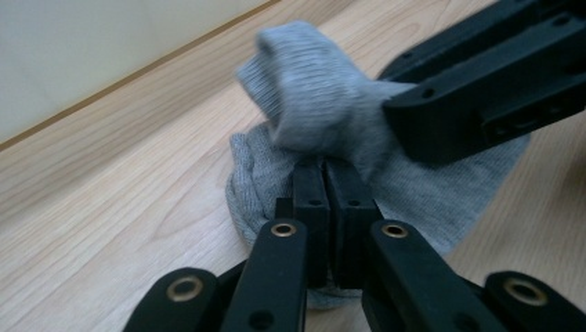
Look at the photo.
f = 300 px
- Give me the depth of pixel (513, 112). Give it in meters. No need to be exact.
= 0.06
- If I'm looking through this camera, how far away is pixel (225, 68) (meters)? No need to be exact.
= 0.17
- From where this photo was taken, how far away is pixel (144, 154) (meters)? No need to be exact.
= 0.13
- Which one is deeper in the image, pixel (484, 270) or pixel (152, 65)?
= pixel (152, 65)
- From where this photo was taken, how far away is pixel (536, 114) (meters)? No need to be exact.
= 0.07
- dist pixel (225, 68) to pixel (144, 154) (meters)? No need to be exact.
= 0.07
